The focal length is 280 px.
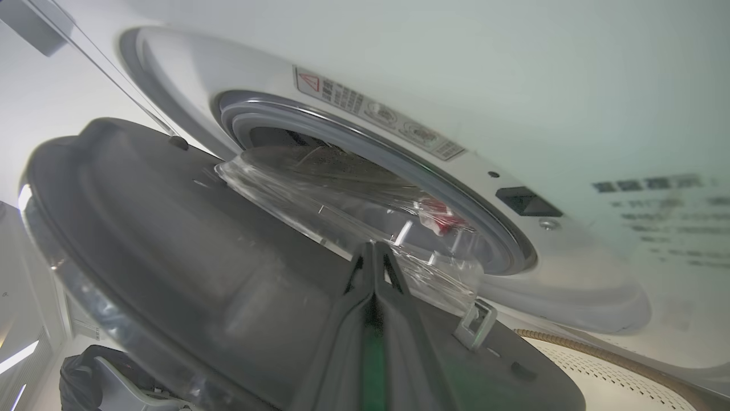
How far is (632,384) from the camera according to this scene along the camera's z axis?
1.015 ft

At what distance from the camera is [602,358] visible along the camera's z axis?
1.072 ft

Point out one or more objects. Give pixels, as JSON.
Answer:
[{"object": "latch hook", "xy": [473, 328]}, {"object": "grey rubber ring", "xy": [353, 137]}]

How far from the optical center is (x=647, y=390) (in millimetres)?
290
